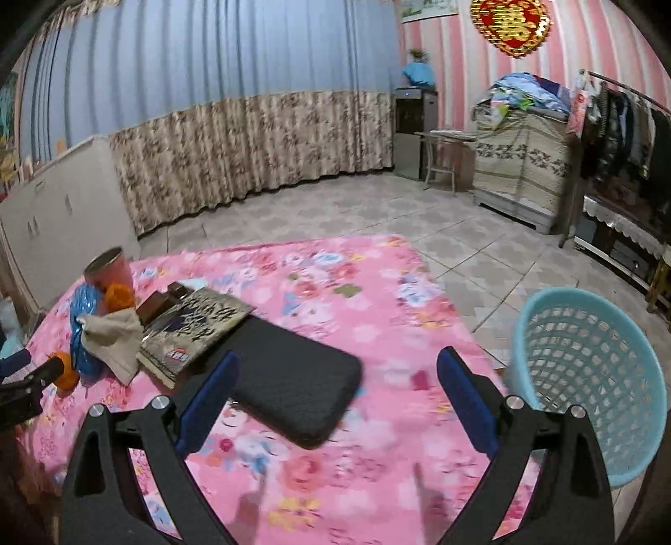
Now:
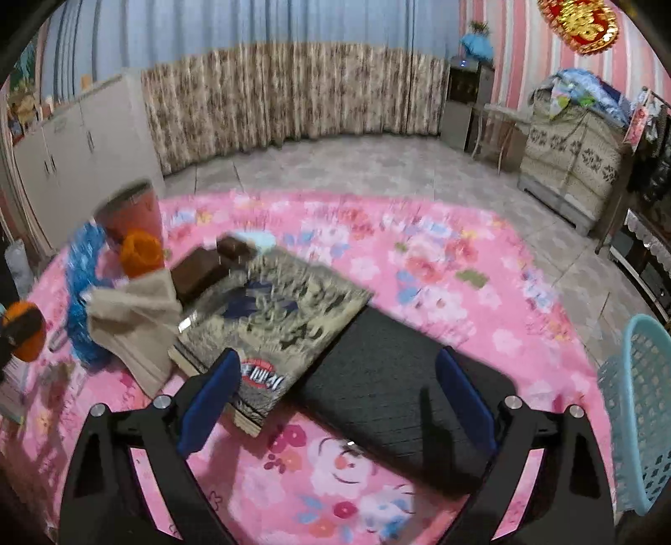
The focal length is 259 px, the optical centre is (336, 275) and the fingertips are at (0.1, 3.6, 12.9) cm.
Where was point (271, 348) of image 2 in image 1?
[187, 342]
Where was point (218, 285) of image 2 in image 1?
[164, 313]
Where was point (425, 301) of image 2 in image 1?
[301, 311]
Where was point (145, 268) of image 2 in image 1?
[121, 307]
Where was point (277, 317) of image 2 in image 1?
[194, 326]
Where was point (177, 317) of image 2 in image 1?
[141, 335]
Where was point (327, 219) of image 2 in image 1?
[245, 263]
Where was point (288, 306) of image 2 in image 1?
[201, 320]
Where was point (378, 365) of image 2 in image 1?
[255, 351]
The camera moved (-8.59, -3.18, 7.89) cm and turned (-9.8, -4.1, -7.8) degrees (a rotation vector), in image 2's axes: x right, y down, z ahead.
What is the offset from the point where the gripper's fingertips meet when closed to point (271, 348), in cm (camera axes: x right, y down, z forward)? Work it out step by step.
Match in image 1: (187, 342)
Lens distortion: too large to triangulate
Depth ≈ 13.0 cm
Right of the camera ≈ -3.4 cm
Down from the camera ≈ 3.9 cm
Offset = (right, down, depth) - fingertips = (-3.4, 3.9, 13.0) - (0.1, 3.6, 12.9) = (-3.5, 0.3, 0.1) cm
Between the fingers? maybe
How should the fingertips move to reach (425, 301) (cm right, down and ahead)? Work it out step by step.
Match in image 1: (301, 311)
Lens distortion: small
Corrected for the turn = (301, 311) rotated by (9.8, 4.1, 7.8) degrees = (318, 263)
Disparity in x = 318 - 425 = -107 px
Pixels from centre = 318 - 336 = -18 px
Depth = (focal length · move right - pixels from centre · move ahead) / disparity = (259 · (-8.59) - (-18) · 7.89) / (-107) = (-2224.81 - (-142.02)) / (-107) = -2082.79 / (-107) = 19.5 cm
Right of the camera ≈ 7.0 cm
Down from the camera ≈ 2.1 cm
Offset = (right, down, depth) - fingertips = (7.0, 2.1, 19.5) - (0.1, 3.6, 12.9) = (6.9, -1.5, 6.6) cm
Between the fingers? no
